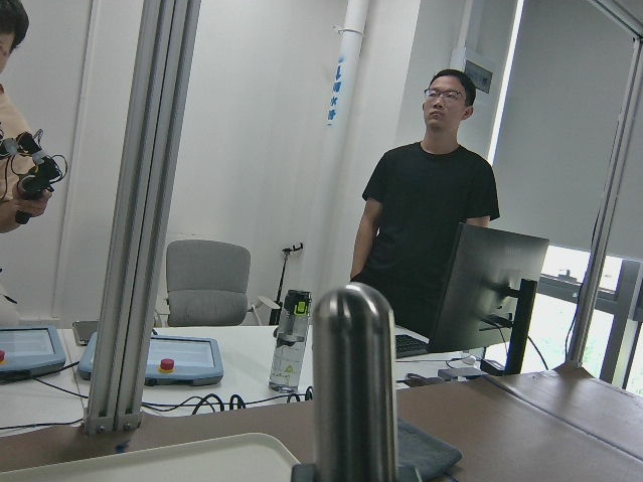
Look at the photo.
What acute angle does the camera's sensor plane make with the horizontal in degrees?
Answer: 83
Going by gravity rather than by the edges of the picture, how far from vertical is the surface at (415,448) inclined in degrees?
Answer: 86
